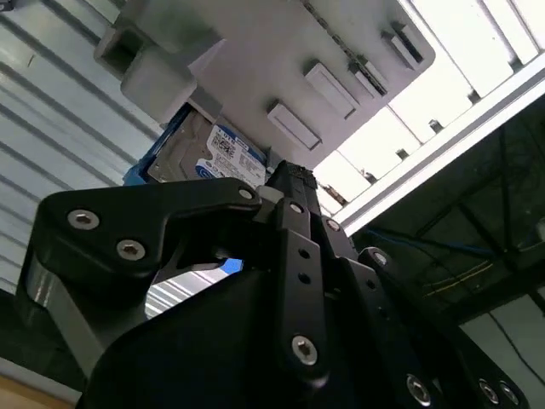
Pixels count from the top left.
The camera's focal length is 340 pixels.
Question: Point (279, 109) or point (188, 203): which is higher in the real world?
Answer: point (188, 203)

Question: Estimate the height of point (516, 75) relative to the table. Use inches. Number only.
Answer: 0.0

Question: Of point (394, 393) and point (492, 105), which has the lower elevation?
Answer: point (492, 105)

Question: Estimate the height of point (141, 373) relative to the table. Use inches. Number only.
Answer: 11.3

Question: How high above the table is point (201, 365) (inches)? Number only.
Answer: 11.2

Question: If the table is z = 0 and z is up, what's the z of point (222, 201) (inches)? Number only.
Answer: 9.2

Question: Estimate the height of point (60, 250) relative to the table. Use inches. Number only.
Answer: 10.6

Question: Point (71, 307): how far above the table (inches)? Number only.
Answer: 10.8

